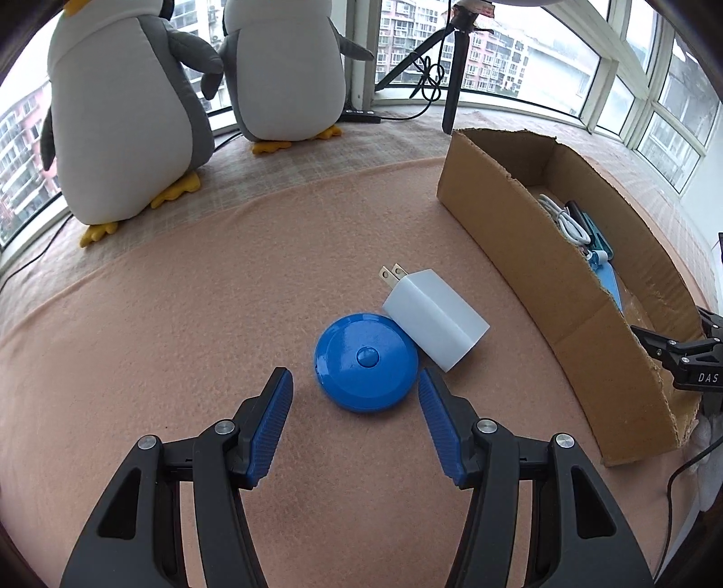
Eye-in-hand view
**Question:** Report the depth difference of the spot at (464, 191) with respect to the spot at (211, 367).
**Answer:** 0.044 meters.

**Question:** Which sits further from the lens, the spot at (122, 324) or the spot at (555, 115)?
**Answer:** The spot at (555, 115).

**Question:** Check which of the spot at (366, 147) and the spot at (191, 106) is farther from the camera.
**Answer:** The spot at (366, 147).

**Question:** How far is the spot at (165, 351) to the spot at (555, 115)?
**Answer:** 0.934 meters.

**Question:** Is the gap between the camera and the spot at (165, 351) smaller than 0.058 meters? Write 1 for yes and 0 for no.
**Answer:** 0

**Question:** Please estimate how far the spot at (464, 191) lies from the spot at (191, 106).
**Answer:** 0.247 meters.

